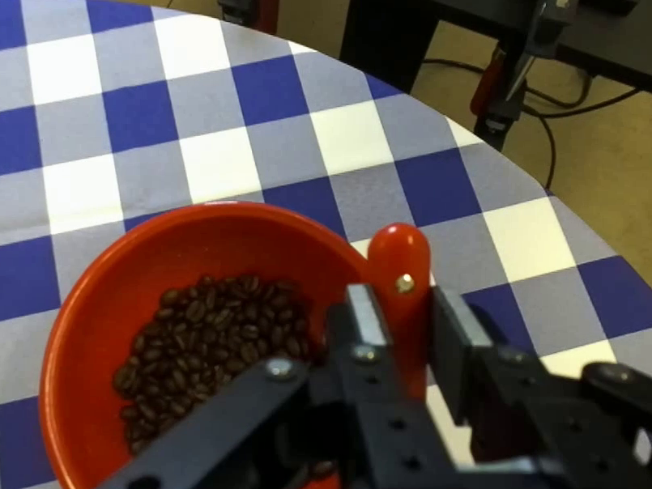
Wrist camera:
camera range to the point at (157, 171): 344 millimetres
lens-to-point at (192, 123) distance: 357 millimetres
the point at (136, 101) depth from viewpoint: 359 millimetres
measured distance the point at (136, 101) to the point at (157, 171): 50 millimetres
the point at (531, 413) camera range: 104 millimetres
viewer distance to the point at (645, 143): 1272 millimetres
